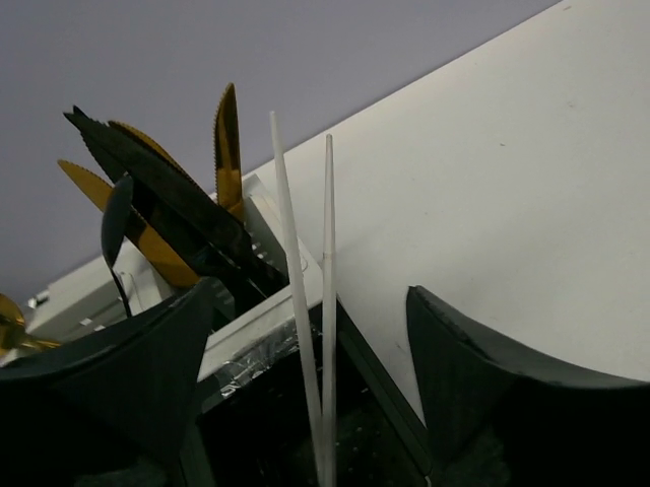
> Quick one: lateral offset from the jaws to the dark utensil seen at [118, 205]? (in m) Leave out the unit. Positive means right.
-0.102
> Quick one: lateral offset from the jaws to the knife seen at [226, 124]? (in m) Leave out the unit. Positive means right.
-0.050
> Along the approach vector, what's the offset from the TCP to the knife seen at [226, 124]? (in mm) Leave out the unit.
112
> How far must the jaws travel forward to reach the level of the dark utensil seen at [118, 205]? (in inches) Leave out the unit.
2.5
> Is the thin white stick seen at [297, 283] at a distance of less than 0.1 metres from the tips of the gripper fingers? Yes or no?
yes
